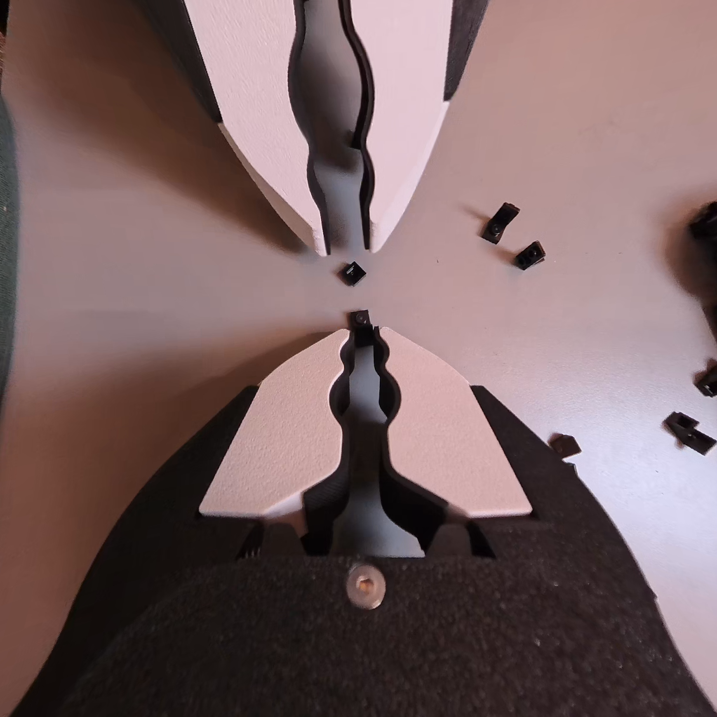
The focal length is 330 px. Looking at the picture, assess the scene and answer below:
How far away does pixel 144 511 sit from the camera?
65 millimetres

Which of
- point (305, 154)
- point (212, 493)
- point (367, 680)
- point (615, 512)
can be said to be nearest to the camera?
point (367, 680)

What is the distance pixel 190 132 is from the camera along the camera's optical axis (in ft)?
0.52

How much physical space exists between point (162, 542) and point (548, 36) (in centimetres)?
26.5

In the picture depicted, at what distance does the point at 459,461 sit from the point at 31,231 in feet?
0.66

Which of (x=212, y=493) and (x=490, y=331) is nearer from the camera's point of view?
(x=212, y=493)

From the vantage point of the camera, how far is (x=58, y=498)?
0.14 meters

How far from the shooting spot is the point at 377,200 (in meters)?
0.12

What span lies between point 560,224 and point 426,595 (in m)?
0.17

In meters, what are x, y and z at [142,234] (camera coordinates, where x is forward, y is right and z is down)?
(0.152, -0.097, -0.056)

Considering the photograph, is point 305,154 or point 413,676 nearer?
point 413,676

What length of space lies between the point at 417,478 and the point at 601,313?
140 mm

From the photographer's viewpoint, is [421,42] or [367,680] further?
[421,42]

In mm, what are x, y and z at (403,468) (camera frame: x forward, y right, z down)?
(72, 10, 24)

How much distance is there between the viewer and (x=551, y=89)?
0.541 ft

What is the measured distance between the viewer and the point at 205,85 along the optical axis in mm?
91

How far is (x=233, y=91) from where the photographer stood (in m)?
0.09

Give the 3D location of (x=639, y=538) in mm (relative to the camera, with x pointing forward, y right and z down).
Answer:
(143, 124, 79)

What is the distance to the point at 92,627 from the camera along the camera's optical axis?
0.165ft

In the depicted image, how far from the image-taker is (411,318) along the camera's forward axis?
0.15 metres

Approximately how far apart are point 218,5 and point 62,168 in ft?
0.41

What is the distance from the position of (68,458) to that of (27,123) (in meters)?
0.15

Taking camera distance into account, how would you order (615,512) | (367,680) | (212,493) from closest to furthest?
(367,680)
(212,493)
(615,512)
